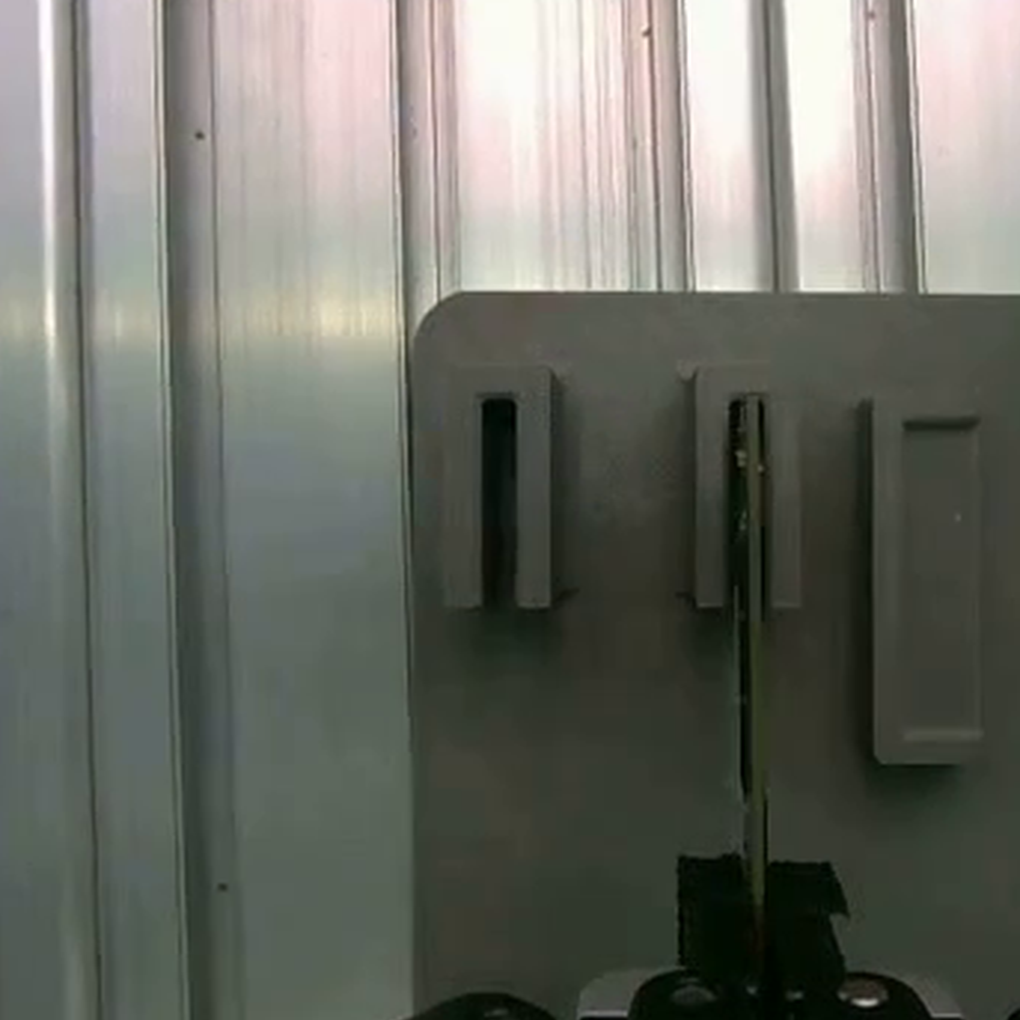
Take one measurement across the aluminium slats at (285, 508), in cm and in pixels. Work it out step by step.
Physical size ≈ 3.1 cm
Edge pixels: (218, 508), (402, 508)
Apparent size = 402 − 218 = 184 px
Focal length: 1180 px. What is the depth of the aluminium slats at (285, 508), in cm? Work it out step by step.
Depth = focal length × physical size ÷ apparent size = 1180 × 3.1 ÷ 184 = 19.9 cm
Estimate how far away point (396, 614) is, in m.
0.198
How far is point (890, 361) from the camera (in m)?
0.195
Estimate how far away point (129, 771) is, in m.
0.197
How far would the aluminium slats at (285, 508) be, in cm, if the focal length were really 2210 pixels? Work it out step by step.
Depth = focal length × physical size ÷ apparent size = 2210 × 3.1 ÷ 184 = 37.2 cm
